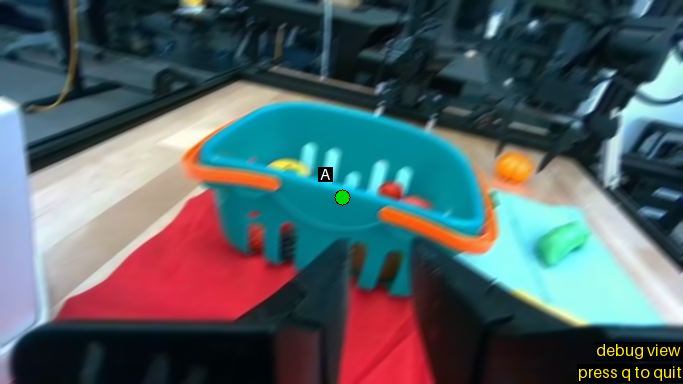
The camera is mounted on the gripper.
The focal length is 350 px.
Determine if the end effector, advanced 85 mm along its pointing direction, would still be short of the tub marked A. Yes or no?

yes

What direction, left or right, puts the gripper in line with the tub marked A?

left

